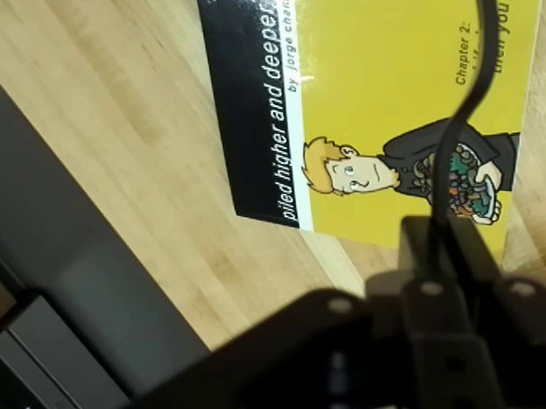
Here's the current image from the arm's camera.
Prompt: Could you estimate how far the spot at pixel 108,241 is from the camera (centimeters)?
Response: 231.2 centimeters

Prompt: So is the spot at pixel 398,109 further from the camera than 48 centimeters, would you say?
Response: nope

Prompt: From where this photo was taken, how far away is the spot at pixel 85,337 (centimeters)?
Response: 276.5 centimeters

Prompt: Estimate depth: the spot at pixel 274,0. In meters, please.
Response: 0.356 meters

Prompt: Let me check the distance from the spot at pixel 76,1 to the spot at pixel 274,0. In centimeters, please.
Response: 15.4 centimeters

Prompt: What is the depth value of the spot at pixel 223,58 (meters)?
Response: 0.395 meters

